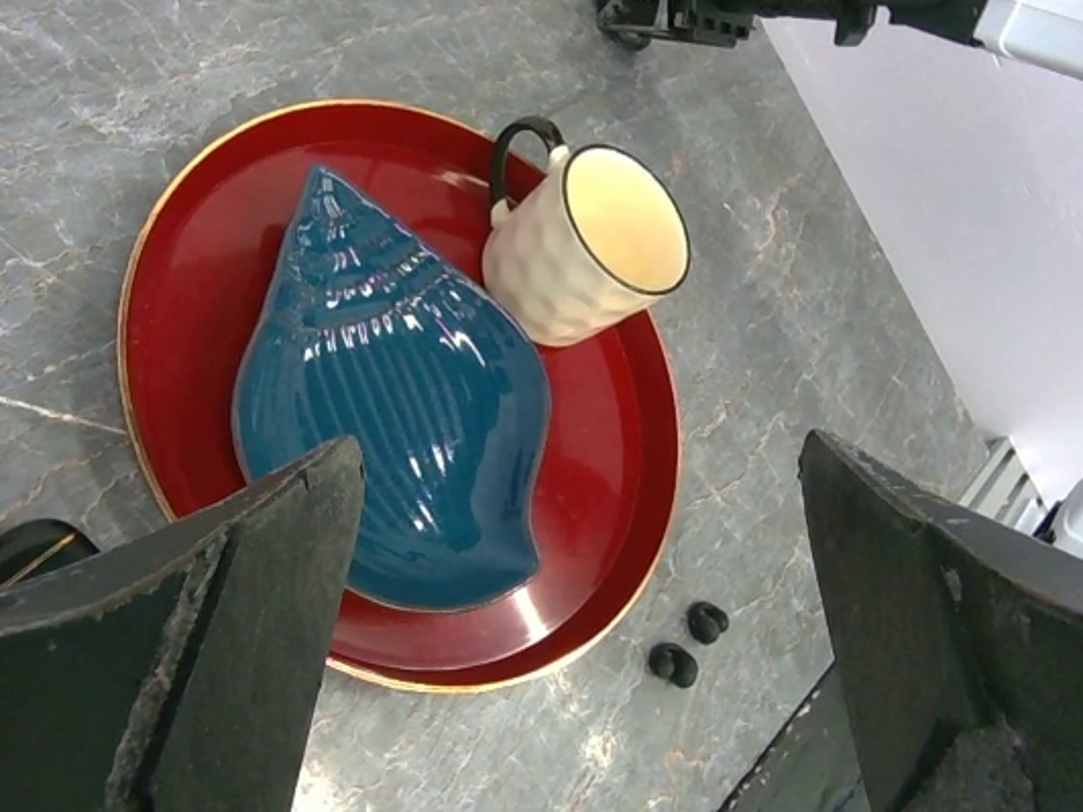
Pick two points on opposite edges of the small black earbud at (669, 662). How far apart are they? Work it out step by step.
Physical span ≈ 2.9 cm
Edge pixels: (649, 653), (698, 675)
Apparent span = √((698 - 649)² + (675 - 653)²) = 54 px
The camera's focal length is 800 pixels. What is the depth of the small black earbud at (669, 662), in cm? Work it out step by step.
Depth = focal length · physical span / apparent span = 800 · 2.9 / 54 = 43.0 cm
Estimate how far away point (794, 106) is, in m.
0.810
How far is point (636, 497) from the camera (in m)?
0.468
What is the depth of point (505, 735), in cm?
36.8
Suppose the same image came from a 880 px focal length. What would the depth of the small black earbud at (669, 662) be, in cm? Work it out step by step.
Depth = focal length · physical span / apparent span = 880 · 2.9 / 54 = 47.3 cm
